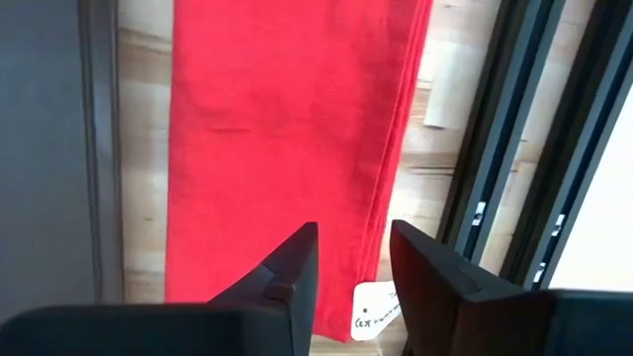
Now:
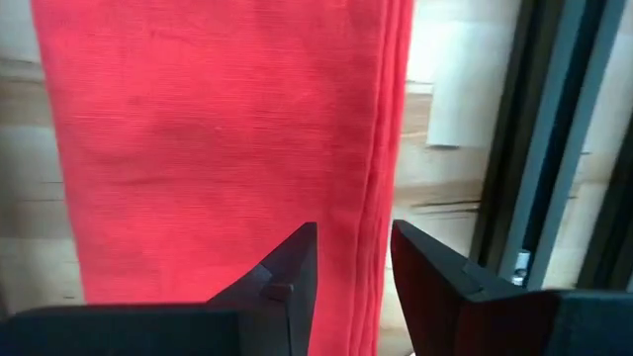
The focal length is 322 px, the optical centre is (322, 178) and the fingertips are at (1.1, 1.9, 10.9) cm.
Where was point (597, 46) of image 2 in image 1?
[534, 70]
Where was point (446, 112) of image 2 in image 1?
[438, 103]
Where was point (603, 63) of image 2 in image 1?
[536, 81]
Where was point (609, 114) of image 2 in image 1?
[540, 115]
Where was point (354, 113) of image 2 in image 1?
[381, 96]
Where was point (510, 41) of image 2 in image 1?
[483, 59]
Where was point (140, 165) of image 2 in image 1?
[228, 119]
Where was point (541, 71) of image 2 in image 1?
[500, 81]
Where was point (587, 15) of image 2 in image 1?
[529, 49]
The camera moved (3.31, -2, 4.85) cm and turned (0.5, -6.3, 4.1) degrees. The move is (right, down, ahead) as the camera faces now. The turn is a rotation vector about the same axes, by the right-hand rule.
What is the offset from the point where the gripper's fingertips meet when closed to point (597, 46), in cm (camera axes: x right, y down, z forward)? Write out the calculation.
Match in image 1: (534, 70)
Lens distortion: small
Corrected for the turn = (534, 70) rotated by (-0.5, 6.3, -4.1) degrees = (579, 47)
Parallax in x = 579 - 597 = -18 px
Pixels from centre = 579 - 322 = 257 px
Depth = (focal length * move right - pixels from centre * move ahead) / parallax = (322 * 3.31 - 257 * 4.85) / (-18) = (1065.82 - 1246.45) / (-18) = -180.63 / (-18) = 10.0 cm
Right of the camera: about 8.7 cm
Down from the camera: about -4.2 cm
Offset = (right, down, depth) - fingertips = (8.7, -4.2, 10.0) - (1.1, 1.9, 10.9) = (7.6, -6.1, -0.9) cm
Between the fingers? no
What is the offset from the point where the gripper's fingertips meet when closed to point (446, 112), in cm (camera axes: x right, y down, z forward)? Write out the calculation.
Match in image 1: (438, 103)
Lens distortion: small
Corrected for the turn = (438, 103) rotated by (-0.5, 6.3, -4.1) degrees = (474, 93)
Parallax in x = 474 - 446 = 28 px
Pixels from centre = 474 - 322 = 152 px
Depth = (focal length * move right - pixels from centre * move ahead) / parallax = (322 * 3.31 - 152 * 4.85) / 28 = (1065.82 - 737.2) / 28 = 328.62 / 28 = 11.7 cm
Right of the camera = (x - centre x) * depth / focal length = (446 - 322) * 11.7 / 322 = 4.5 cm
Down from the camera = (y - centre y) * depth / focal length = (112 - 178) * 11.7 / 322 = -2.4 cm
Offset = (right, down, depth) - fingertips = (4.5, -2.4, 11.7) - (1.1, 1.9, 10.9) = (3.4, -4.3, 0.8) cm
Between the fingers? no
